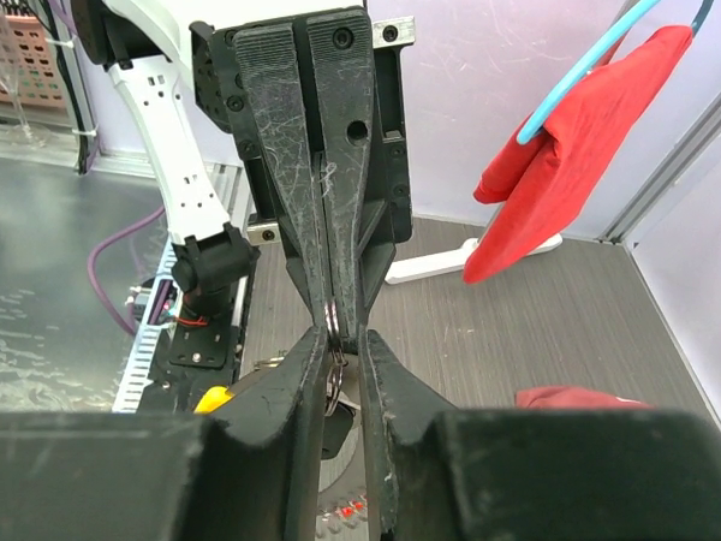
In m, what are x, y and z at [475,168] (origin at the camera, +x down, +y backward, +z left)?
(-0.183, -0.861, -0.207)

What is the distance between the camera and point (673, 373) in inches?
29.53

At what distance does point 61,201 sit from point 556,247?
2.802 ft

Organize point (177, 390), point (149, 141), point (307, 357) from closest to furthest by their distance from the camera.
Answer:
point (307, 357)
point (149, 141)
point (177, 390)

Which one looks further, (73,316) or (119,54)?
(73,316)

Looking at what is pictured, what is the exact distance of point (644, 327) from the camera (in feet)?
2.643

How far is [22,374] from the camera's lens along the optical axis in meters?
0.536

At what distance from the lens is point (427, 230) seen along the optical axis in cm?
85.6

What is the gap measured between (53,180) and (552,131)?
73.7cm

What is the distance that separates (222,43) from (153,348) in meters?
0.506

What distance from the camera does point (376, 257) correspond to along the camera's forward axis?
20.8 cm

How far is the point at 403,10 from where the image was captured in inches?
26.11

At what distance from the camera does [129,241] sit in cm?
69.8

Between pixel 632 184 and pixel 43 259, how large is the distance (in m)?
0.995

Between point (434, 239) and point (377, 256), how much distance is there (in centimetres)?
65.0

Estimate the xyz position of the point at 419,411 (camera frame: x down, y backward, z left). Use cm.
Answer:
(2.4, -8.1, -1.0)

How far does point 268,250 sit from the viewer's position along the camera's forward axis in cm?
74.4

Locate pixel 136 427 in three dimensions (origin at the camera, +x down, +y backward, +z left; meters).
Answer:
(0.011, -0.034, 0.016)

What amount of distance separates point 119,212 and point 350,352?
69.5 centimetres

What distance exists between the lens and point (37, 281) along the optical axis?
618 millimetres

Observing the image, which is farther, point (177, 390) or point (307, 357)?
point (177, 390)

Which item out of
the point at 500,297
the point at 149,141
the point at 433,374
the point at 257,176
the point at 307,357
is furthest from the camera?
the point at 500,297

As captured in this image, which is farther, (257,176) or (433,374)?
(433,374)
